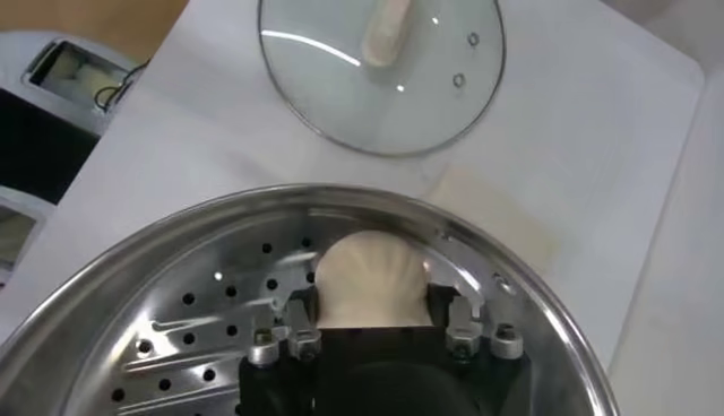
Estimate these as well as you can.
| farther target (the point at <460, 360>, the steamed baozi at <371, 278>) | steamed baozi at <371, 278> |
| the point at <328, 315> to the steamed baozi at <371, 278> dist (centimetres) | 3.3 |
| camera range to the point at <618, 85> (centimetres) | 46.3 |
| est. distance the point at <434, 360> to the point at <460, 360> (centimetres) | 1.1 |
| the point at <79, 129> camera distance (centimetres) | 77.3 |
